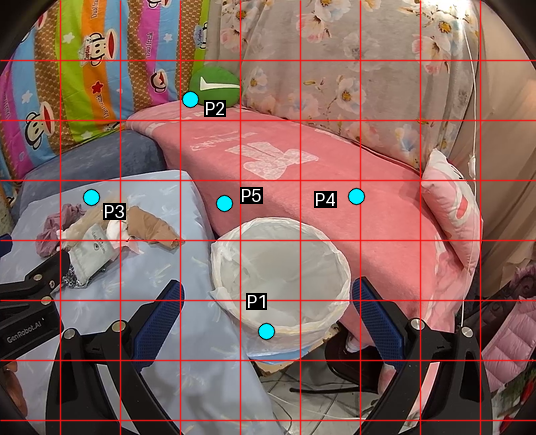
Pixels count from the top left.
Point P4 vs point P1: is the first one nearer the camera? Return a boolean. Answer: false
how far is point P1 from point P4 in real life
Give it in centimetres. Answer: 42.2
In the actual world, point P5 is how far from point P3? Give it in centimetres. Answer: 39.8
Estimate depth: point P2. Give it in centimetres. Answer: 111.7
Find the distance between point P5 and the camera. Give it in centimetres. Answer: 57.3
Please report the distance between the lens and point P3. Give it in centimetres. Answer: 41.4
